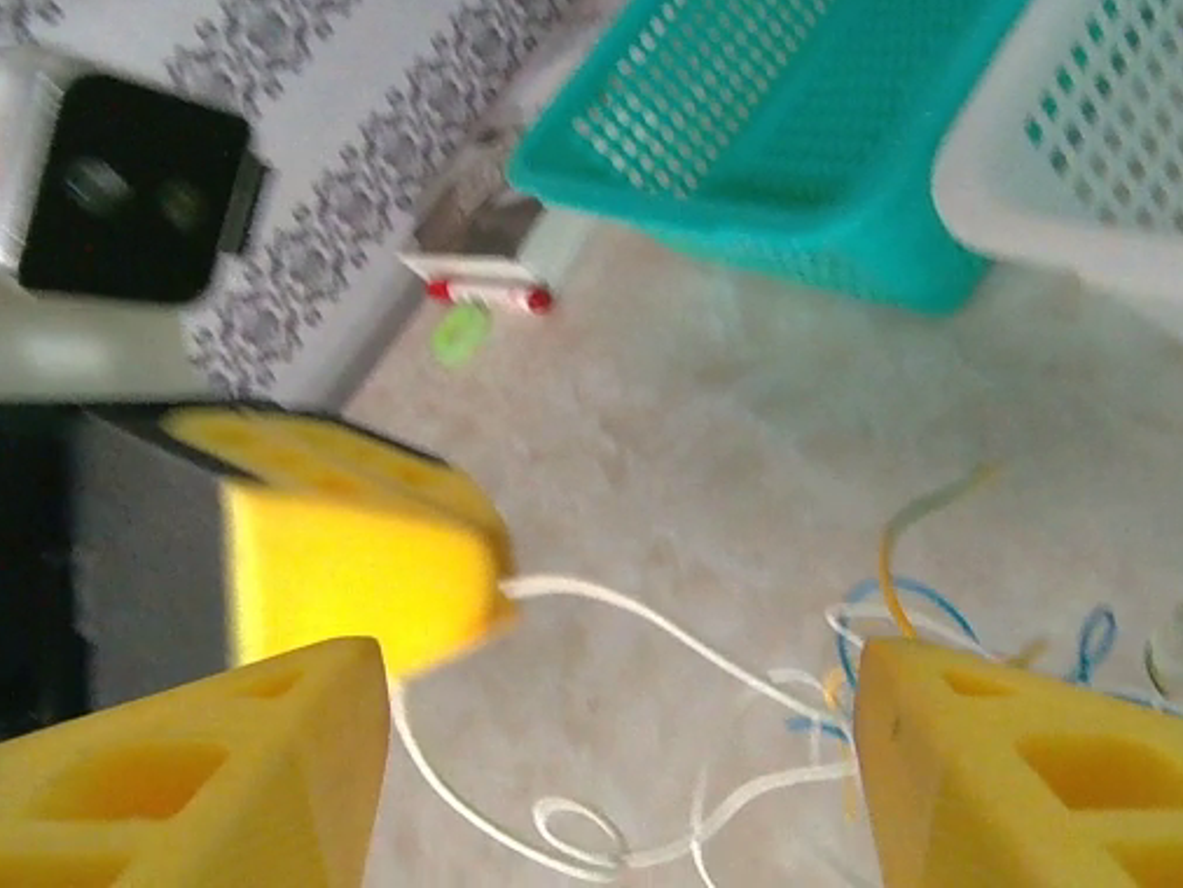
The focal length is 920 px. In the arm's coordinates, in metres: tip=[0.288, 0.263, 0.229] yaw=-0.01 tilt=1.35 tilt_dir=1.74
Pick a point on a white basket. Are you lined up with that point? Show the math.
White basket: at (1160, 134)
Spot straight below the gripper: below the picture
Error right in the picture ≈ 0.103 m
Error up in the picture ≈ 0.222 m
Picture right, in the arm's axes = (cos(yaw), sin(yaw)) = (cos(-0.01), sin(-0.01)) = (1.000, -0.010)
Picture up, in the arm's axes = (-sin(yaw), cos(yaw)) = (0.010, 1.000)
Move = error right × picture right + error up × picture up = 0.103 × (1.000, -0.010) + 0.222 × (0.010, 1.000) = (0.105, 0.221) m
New position = tip + move = (0.288, 0.263) + (0.105, 0.221) = (0.393, 0.484) m
Length of the move = √(0.105² + 0.221²) = 0.245 m
Lined up (within 0.02 m)? 0.245 ≥ 0.02, so no
